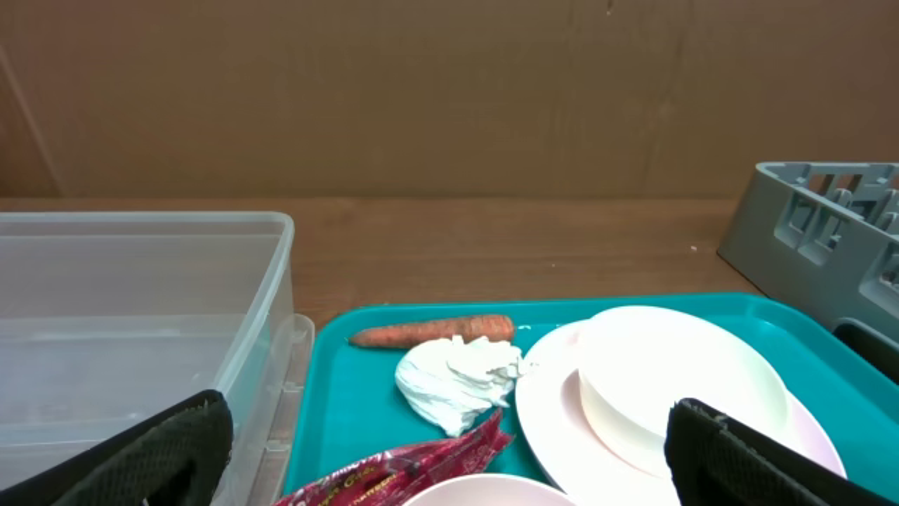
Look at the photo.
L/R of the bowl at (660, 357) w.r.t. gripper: right
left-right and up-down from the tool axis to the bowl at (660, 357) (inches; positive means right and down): (5, 4)
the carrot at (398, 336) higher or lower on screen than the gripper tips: higher
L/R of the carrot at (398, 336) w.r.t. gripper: left
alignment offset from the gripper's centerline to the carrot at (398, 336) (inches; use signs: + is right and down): (-2, 5)
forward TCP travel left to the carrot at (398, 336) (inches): 8
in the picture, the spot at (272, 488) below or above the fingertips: below
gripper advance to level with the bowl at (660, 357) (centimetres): 16
